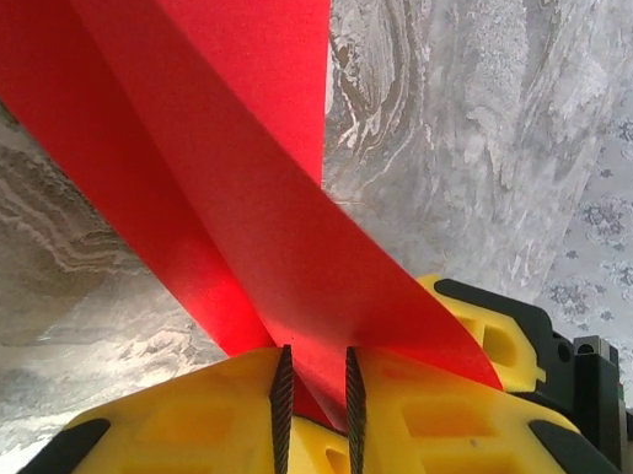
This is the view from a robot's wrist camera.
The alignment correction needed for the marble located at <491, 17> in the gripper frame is 67 mm to the right and 52 mm up.
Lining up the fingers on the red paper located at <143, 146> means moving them 30 mm to the left and 43 mm up.
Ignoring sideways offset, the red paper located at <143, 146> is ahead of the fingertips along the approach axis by 9 mm.
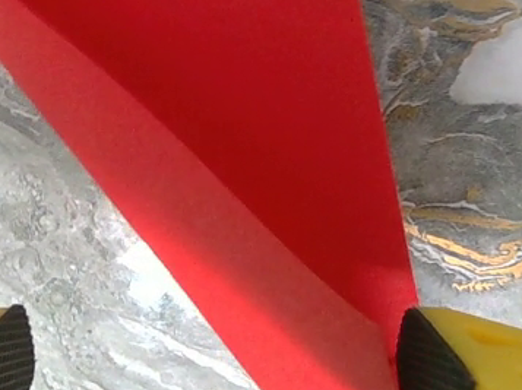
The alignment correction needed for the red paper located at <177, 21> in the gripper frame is 7 mm to the left and 43 mm up.
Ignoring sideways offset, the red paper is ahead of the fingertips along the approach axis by 37 mm.
